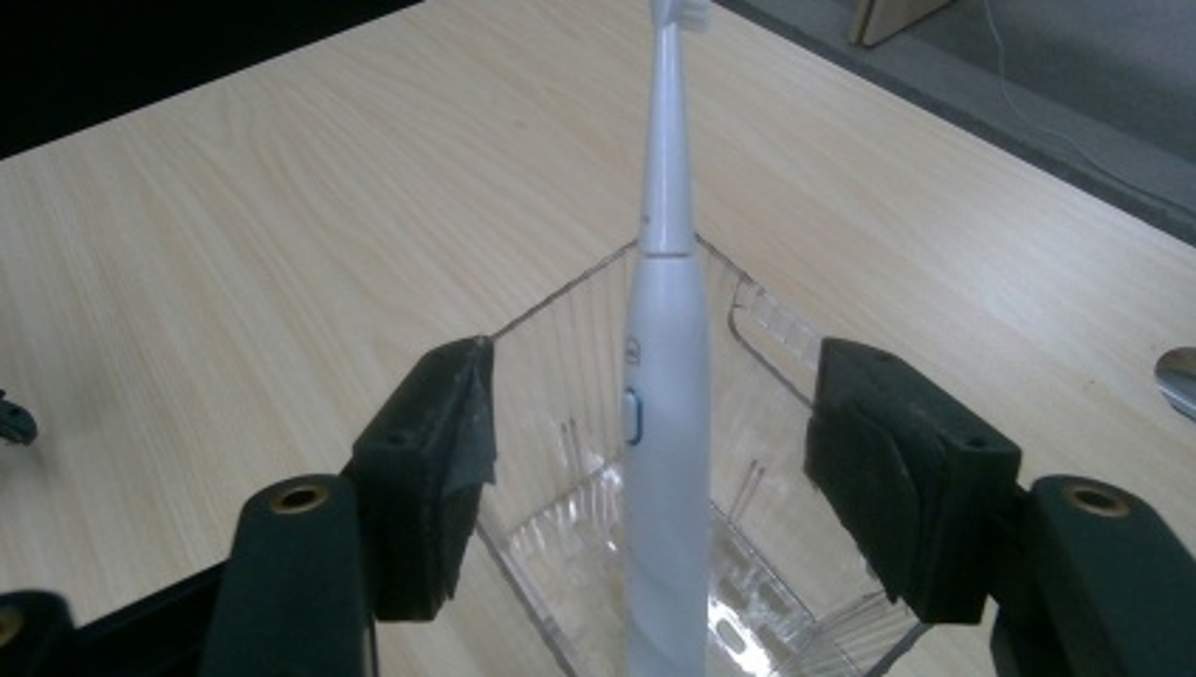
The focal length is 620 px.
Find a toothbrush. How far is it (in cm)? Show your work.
Location: (667, 348)
Opposite edges: (627, 338), (706, 338)
Apparent span = 706 - 627 = 79 px
Physical span ~ 2.1 cm
Depth = focal length * physical span / apparent span = 620 * 2.1 / 79 = 16.5 cm
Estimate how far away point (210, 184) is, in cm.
36.3
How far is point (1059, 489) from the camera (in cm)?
6.6
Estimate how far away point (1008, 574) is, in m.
0.07
